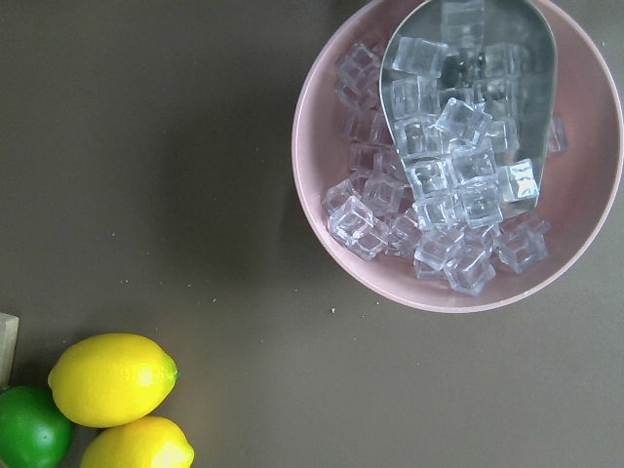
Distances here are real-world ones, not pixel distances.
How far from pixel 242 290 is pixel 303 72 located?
18.3 cm

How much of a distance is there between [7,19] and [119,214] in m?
0.178

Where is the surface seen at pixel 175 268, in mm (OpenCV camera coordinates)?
(-114, 30, 371)

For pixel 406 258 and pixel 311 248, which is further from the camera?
pixel 311 248

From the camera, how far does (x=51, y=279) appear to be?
0.372 meters

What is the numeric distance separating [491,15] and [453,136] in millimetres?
71

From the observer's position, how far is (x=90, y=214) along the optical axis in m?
0.369

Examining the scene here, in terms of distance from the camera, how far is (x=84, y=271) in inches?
14.63

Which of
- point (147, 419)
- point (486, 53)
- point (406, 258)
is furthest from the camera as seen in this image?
point (147, 419)

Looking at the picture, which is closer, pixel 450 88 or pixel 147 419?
pixel 450 88

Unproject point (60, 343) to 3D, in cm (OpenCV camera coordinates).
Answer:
(-21.0, 9.3, 37.5)

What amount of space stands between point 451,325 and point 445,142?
16.8 centimetres

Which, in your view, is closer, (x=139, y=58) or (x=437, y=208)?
(x=437, y=208)

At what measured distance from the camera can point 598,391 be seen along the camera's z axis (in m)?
0.380

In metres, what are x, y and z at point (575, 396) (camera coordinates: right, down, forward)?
(0.222, 0.138, 0.380)

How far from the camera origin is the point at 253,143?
14.35 inches

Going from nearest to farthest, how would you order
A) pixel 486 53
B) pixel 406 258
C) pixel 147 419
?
pixel 486 53 < pixel 406 258 < pixel 147 419

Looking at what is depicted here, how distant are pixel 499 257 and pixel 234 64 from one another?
0.812 ft

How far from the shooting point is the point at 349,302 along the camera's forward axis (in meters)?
0.374

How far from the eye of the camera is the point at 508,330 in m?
0.376

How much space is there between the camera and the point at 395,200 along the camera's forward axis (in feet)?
1.015

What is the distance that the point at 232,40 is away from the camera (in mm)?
359

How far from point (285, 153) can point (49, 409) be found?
27.1 centimetres
